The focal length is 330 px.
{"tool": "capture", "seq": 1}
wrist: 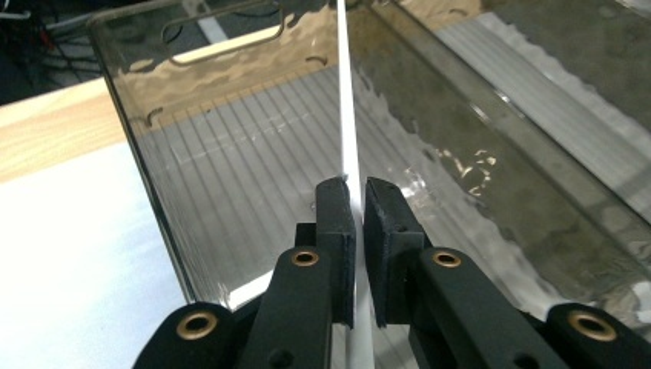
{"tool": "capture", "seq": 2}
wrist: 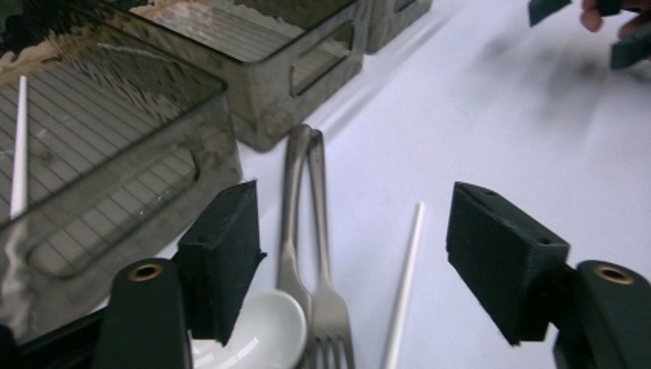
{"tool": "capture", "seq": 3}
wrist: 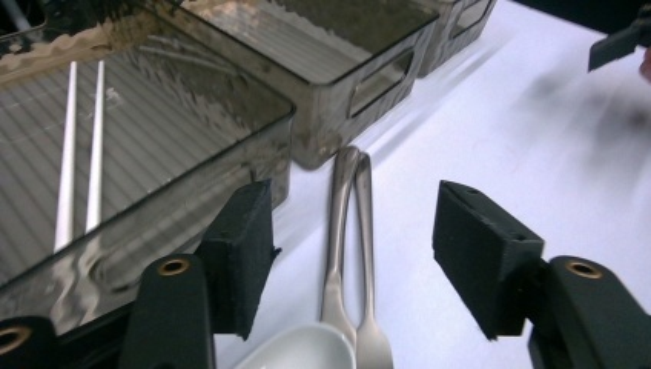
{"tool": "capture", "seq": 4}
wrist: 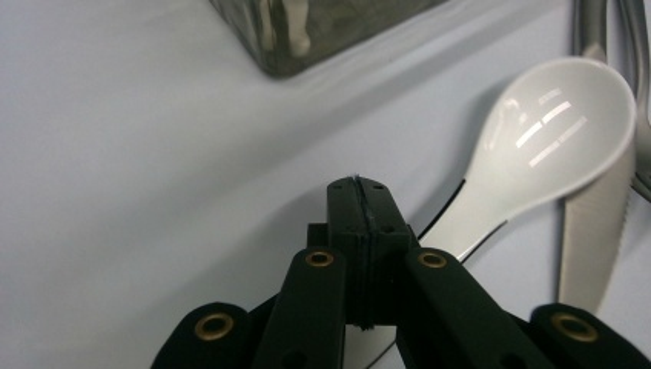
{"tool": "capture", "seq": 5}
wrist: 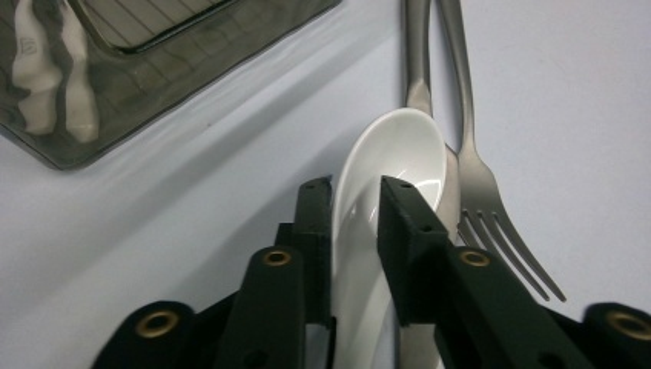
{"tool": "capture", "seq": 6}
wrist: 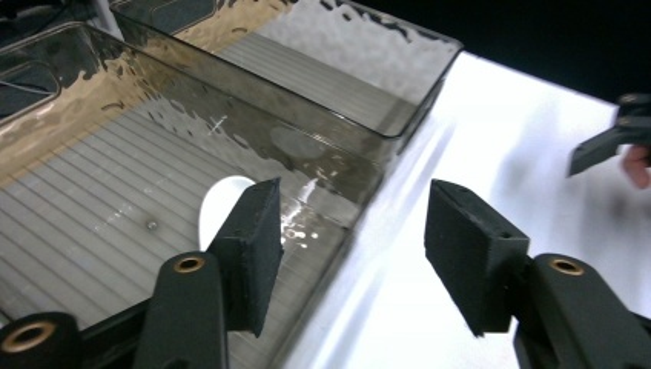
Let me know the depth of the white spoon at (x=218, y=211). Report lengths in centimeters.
roughly 23.1 cm
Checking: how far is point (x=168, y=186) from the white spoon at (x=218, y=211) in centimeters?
roughly 5.5 cm
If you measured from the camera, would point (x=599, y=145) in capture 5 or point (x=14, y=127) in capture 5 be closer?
point (x=14, y=127) in capture 5
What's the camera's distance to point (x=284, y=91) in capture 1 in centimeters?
roughly 26.2 cm
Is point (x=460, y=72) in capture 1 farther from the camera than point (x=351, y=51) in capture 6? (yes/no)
no
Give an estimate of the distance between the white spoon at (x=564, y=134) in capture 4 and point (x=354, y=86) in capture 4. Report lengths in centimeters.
roughly 7.8 cm
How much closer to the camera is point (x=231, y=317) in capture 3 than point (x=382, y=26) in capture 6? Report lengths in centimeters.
24.7 cm
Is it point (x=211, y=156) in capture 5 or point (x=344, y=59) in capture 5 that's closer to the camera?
point (x=211, y=156) in capture 5
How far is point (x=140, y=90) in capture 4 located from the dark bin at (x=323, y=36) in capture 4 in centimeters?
roughly 7.6 cm
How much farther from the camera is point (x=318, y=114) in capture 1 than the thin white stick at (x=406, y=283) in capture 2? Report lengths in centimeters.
5.6 cm
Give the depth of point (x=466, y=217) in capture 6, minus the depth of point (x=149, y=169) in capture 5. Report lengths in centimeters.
-4.3 cm
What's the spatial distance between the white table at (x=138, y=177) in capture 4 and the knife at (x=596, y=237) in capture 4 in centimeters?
roughly 16.5 cm
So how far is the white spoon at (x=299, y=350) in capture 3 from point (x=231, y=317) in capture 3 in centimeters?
roughly 10.0 cm
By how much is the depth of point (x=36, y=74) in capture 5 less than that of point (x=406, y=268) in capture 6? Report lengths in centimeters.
15.5 cm
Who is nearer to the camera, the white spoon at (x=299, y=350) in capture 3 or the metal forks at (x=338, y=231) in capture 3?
the white spoon
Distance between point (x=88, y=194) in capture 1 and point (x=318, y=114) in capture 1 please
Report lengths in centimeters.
roughly 16.2 cm
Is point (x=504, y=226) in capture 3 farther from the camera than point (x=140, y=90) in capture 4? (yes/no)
no
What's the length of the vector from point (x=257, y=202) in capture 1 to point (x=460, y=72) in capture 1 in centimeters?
roughly 14.1 cm
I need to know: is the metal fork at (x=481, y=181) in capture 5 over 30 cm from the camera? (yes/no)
no
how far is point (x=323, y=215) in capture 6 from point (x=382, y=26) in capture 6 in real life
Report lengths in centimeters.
roughly 19.7 cm
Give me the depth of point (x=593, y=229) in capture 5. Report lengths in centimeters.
roughly 13.3 cm
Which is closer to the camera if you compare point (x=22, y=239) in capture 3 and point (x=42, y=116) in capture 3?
point (x=22, y=239) in capture 3
